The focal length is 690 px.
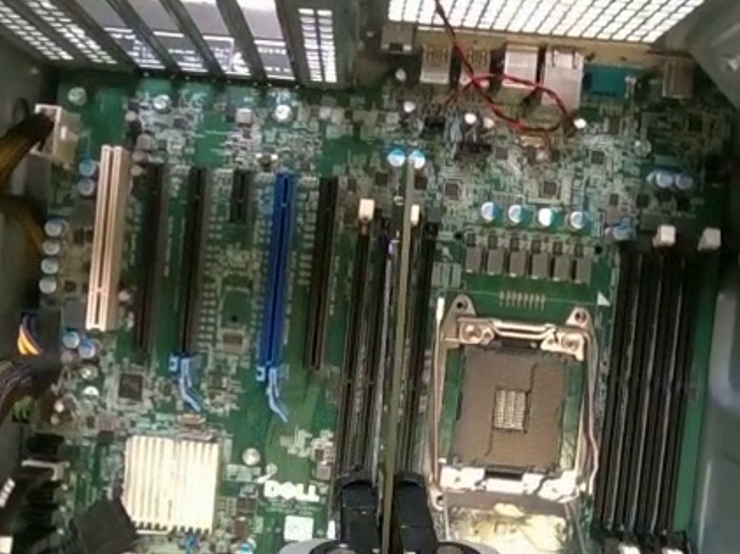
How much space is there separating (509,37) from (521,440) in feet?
0.59

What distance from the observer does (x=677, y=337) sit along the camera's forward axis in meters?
0.33

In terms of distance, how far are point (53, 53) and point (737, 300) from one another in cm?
32.9

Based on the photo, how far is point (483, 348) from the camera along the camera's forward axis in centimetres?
32.7

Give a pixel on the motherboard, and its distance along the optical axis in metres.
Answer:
(221, 384), 0.325 metres

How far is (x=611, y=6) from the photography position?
26.2 centimetres

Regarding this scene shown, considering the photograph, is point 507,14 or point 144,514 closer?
point 507,14

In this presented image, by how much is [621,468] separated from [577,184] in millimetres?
135

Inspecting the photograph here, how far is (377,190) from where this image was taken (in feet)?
1.08

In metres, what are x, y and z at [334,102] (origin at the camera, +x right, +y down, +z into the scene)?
(-0.017, -0.082, 0.330)

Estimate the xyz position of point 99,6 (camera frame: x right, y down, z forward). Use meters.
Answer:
(-0.099, -0.099, 0.248)

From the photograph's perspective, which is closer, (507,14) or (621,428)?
(507,14)

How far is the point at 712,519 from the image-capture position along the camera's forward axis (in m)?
0.32

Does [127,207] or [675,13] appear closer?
[675,13]

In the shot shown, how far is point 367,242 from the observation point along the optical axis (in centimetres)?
32.4

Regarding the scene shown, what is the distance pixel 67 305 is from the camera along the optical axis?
32.1 cm

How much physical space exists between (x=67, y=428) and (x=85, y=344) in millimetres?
44

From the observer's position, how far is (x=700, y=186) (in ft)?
1.10
